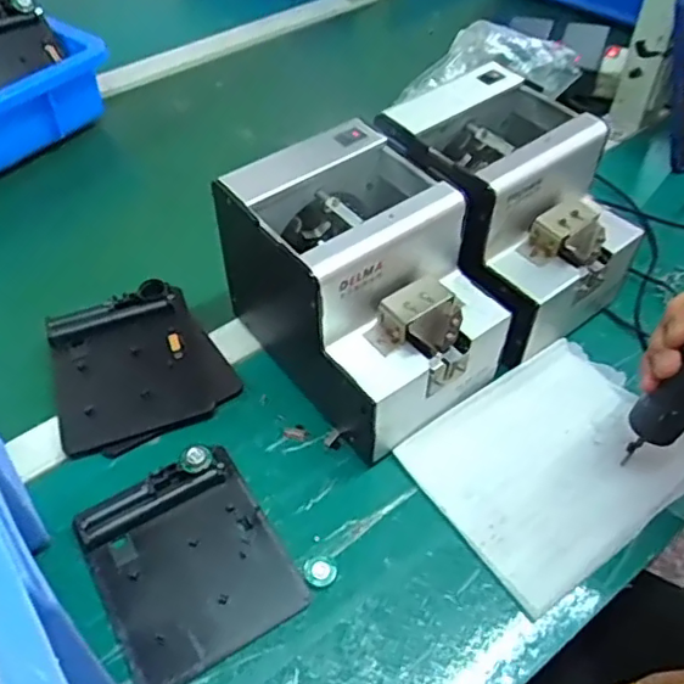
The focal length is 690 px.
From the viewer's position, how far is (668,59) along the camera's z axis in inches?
29.70

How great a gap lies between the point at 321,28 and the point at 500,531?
882 millimetres

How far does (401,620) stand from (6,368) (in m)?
0.407

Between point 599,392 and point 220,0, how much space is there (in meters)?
1.057

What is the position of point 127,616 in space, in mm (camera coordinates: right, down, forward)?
(-132, 168, 422)

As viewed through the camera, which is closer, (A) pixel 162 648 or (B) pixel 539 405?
(A) pixel 162 648

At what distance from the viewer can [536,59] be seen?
0.713 m

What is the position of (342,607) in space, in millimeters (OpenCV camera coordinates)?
(0, 166, 430)

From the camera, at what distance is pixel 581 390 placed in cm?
53.1

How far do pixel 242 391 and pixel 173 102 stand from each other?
443 millimetres

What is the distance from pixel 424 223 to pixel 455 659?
273mm

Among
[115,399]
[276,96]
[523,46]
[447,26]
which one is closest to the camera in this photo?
[115,399]

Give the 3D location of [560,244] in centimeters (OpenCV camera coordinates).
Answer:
(16.2, -7.2, 51.0)

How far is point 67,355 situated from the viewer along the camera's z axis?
0.540m

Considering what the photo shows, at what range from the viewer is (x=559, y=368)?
0.539 meters

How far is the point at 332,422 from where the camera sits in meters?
0.514

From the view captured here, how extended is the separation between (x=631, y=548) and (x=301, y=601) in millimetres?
220

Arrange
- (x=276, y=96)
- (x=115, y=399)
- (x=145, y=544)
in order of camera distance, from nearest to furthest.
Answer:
(x=145, y=544)
(x=115, y=399)
(x=276, y=96)

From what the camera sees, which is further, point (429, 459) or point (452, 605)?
point (429, 459)

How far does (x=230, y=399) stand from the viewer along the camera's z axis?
0.524 meters

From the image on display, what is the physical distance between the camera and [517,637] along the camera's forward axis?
42.0 centimetres

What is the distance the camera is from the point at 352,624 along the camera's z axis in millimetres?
425

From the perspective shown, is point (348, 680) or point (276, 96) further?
point (276, 96)
